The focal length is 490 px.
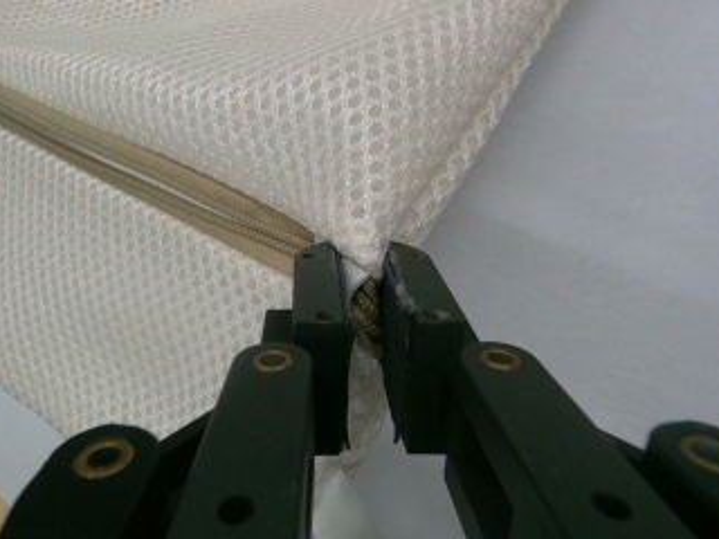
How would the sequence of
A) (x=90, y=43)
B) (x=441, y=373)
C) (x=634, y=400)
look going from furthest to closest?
(x=90, y=43), (x=634, y=400), (x=441, y=373)

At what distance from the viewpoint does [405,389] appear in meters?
0.08

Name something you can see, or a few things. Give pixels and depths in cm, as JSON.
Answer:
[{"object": "zip", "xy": [113, 158], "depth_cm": 15.0}]

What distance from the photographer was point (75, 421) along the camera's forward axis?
6.34 inches

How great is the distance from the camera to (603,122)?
0.16 metres

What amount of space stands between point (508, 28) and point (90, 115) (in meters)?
0.13

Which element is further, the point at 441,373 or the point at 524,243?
the point at 524,243

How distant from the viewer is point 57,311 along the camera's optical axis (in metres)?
0.16

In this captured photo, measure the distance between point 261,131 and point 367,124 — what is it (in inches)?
1.02

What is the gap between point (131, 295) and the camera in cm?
14.7

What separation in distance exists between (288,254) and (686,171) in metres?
0.12

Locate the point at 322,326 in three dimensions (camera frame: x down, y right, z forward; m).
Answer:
(0.009, -0.006, 0.076)

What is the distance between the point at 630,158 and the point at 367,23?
0.09 m

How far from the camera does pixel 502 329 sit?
14.9 cm

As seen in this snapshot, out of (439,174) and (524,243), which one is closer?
(439,174)

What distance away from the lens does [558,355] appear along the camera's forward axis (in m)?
0.14

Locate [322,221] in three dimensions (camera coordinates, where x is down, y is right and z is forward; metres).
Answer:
(-0.011, -0.008, 0.109)

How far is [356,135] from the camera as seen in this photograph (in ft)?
0.34
